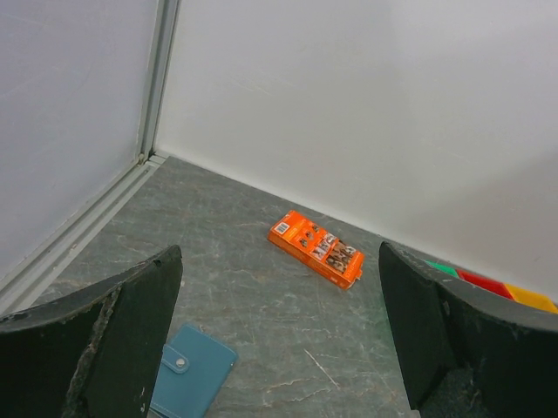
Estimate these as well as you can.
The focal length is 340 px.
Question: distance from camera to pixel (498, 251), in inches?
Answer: 33 inches

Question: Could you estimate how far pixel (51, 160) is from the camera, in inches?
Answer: 18 inches

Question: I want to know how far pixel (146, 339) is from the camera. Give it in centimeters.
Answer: 11 centimeters

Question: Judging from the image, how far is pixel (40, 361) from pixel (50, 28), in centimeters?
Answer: 45 centimeters

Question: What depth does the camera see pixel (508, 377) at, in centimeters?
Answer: 6 centimeters

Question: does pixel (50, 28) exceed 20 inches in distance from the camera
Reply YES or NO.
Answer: NO

